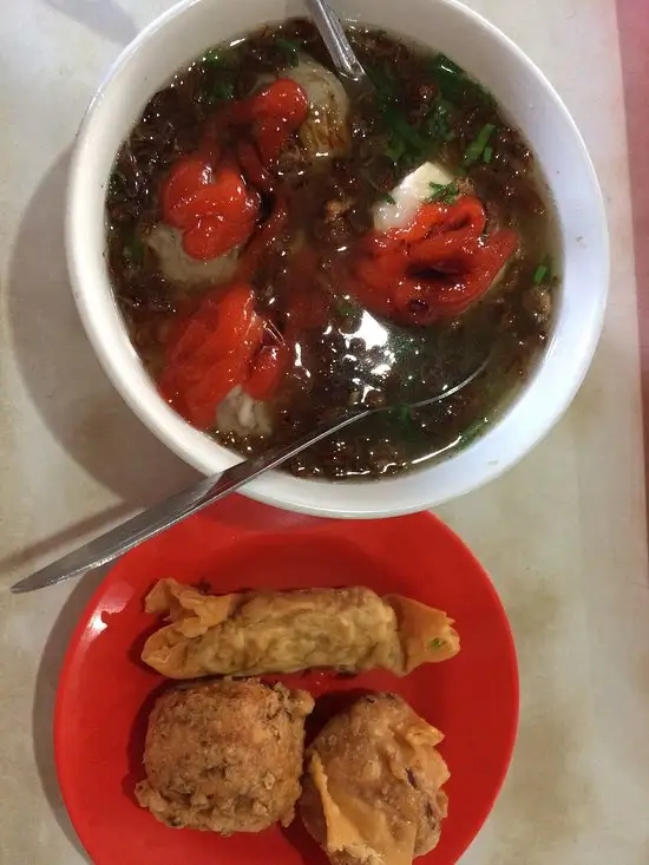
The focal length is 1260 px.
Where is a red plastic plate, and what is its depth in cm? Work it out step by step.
Location: (281, 562)
Edge pixels: (54, 725), (504, 622)
Apparent span = √((504 - 54)² + (725 - 622)²) = 462 px
Physical span ≈ 17.0 cm
Distance = focal length × physical span / apparent span = 1260 × 17.0 / 462 = 46.4 cm
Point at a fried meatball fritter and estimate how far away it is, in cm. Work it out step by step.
Location: (225, 755)
Edge pixels: (138, 798), (310, 710)
Apparent span = √((310 - 138)² + (798 - 710)²) = 193 px
Physical span ≈ 6.8 cm
Distance = focal length × physical span / apparent span = 1260 × 6.8 / 193 = 44.4 cm
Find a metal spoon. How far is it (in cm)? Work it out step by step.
Location: (200, 497)
Edge pixels: (12, 589), (490, 355)
Apparent span = √((490 - 12)² + (589 - 355)²) = 532 px
Physical span ≈ 17.5 cm
Distance = focal length × physical span / apparent span = 1260 × 17.5 / 532 = 41.4 cm
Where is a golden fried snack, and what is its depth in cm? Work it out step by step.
Location: (293, 631)
Edge pixels: (156, 631), (456, 634)
Apparent span = √((456 - 156)² + (634 - 631)²) = 300 px
Physical span ≈ 10.9 cm
Distance = focal length × physical span / apparent span = 1260 × 10.9 / 300 = 45.8 cm
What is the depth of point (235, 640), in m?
0.45
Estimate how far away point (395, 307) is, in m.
0.43
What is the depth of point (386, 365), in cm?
43.8
